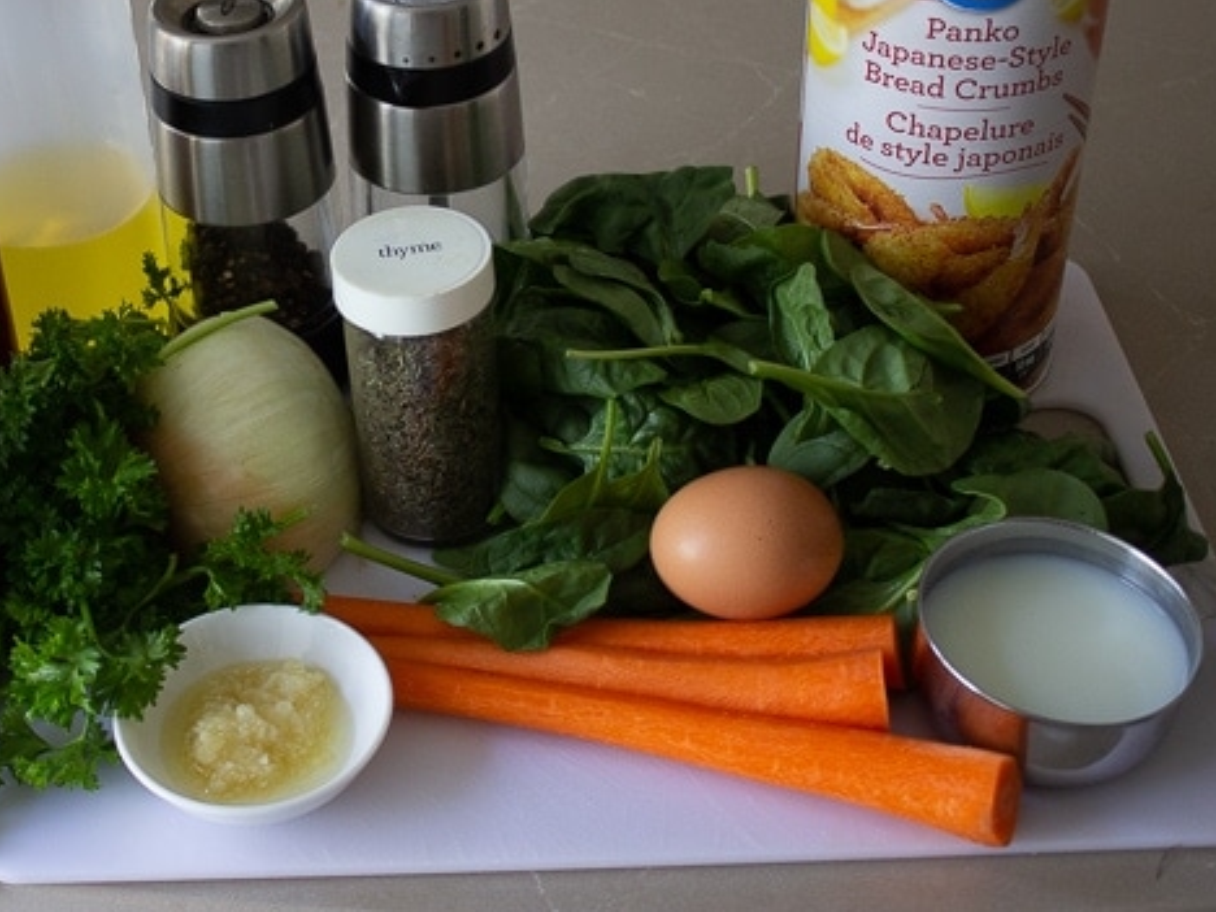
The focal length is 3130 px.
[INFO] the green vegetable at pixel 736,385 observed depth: 916 millimetres.
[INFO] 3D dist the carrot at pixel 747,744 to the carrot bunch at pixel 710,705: 20 millimetres.
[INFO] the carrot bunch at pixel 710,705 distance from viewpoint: 868 millimetres.
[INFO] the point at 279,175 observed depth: 937 millimetres.
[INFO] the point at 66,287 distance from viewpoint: 990 millimetres.
